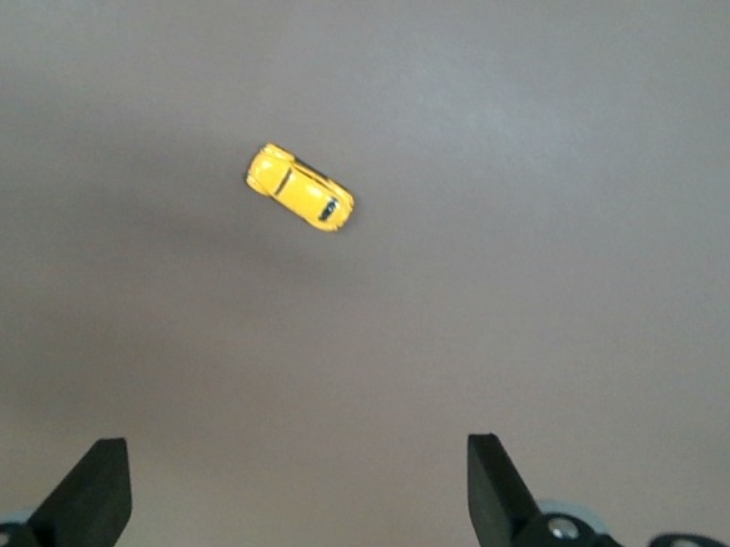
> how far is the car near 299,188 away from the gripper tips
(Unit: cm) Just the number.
38.3
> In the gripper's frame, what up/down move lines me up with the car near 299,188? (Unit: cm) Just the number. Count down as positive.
-5.9
